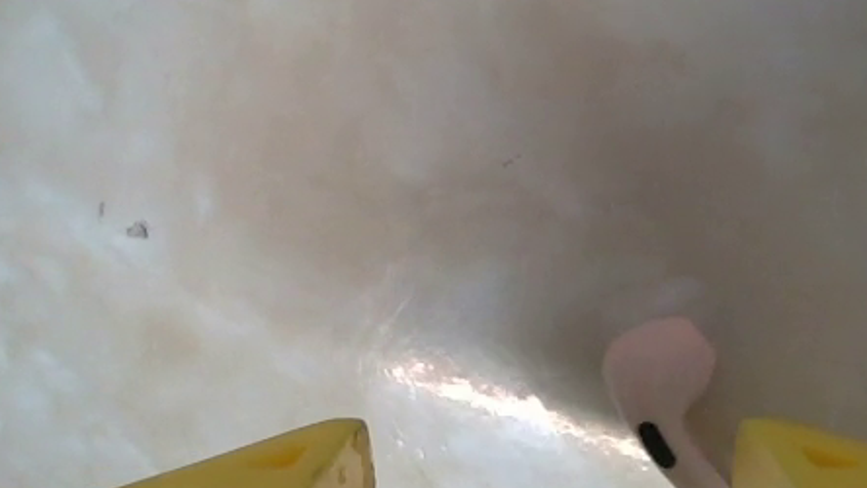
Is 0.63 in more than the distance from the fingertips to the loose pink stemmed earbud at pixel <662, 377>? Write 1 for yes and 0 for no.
0
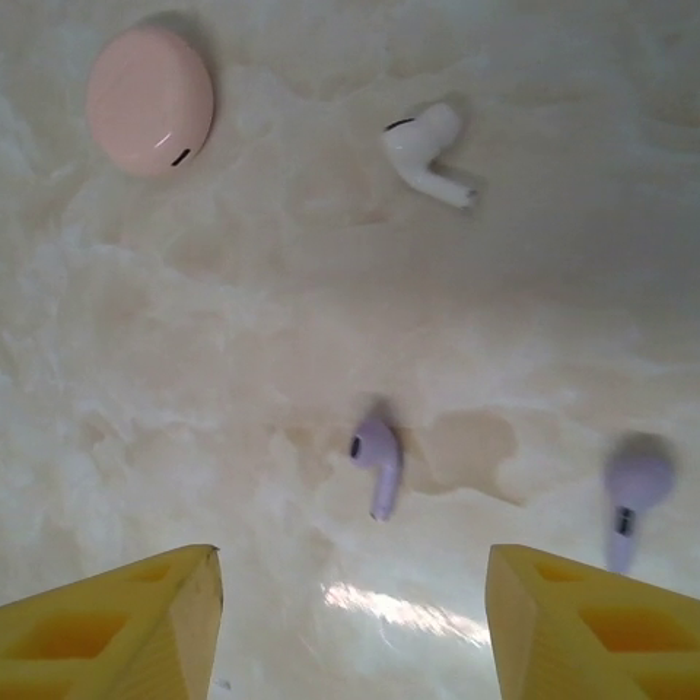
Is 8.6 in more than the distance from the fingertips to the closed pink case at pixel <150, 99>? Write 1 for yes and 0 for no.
1
